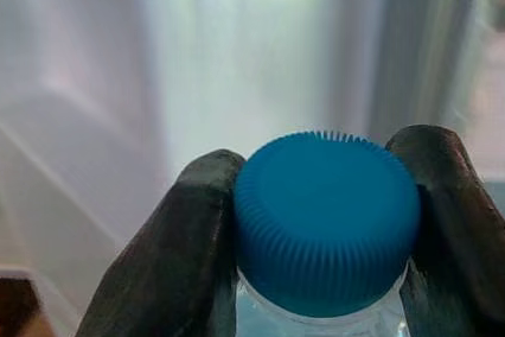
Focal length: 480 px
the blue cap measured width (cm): 2.7
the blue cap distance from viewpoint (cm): 7.2
